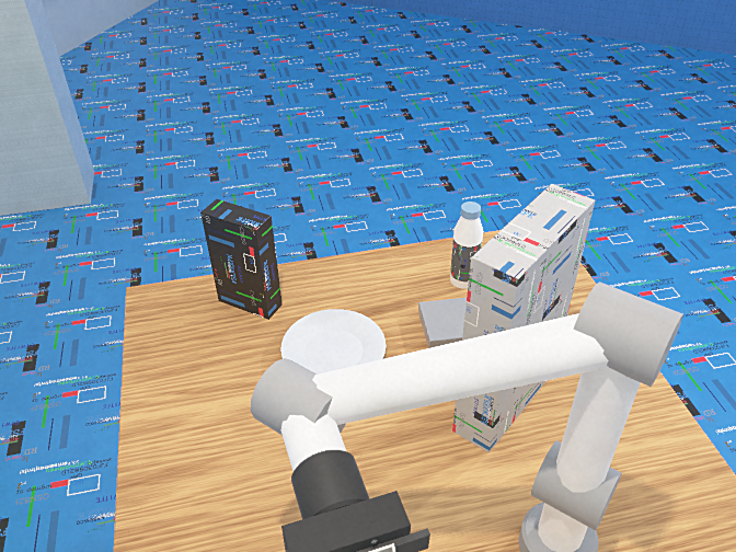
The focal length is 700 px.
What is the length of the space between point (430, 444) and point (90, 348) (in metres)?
1.443

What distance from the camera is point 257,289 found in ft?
3.516

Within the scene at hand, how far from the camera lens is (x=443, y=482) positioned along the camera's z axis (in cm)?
88.0

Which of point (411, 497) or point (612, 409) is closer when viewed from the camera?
point (612, 409)

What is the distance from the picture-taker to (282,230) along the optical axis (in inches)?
97.69

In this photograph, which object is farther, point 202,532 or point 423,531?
point 202,532

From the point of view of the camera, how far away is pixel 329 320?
1088 millimetres

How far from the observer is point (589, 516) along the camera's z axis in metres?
0.692

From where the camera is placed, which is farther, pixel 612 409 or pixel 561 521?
pixel 561 521

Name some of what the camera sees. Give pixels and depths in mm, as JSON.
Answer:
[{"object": "box", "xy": [520, 295], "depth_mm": 745}, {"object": "bottle", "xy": [466, 243], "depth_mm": 1097}, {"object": "plate", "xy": [333, 341], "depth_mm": 1064}]

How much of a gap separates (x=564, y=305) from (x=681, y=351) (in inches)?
51.19

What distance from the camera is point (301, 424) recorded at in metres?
0.610

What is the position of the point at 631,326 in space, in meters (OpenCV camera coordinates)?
(0.208, 0.040, 0.554)

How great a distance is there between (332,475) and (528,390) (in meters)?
0.448

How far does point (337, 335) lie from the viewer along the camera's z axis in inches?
42.22

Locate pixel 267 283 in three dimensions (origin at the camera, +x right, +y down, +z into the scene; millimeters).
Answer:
(-153, 11, 1067)

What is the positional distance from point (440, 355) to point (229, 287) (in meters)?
0.574

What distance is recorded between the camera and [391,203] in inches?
102.44
